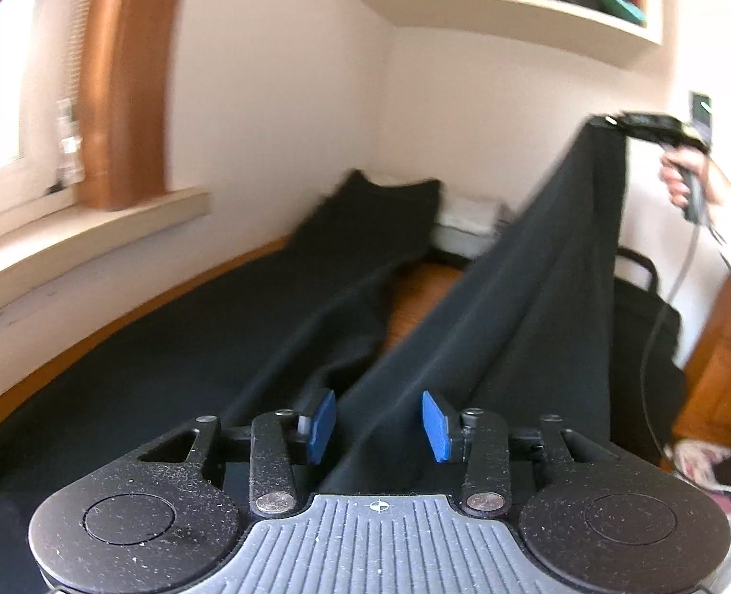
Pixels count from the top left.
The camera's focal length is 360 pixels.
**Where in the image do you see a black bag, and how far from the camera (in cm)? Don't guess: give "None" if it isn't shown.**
(645,318), 62.0 cm

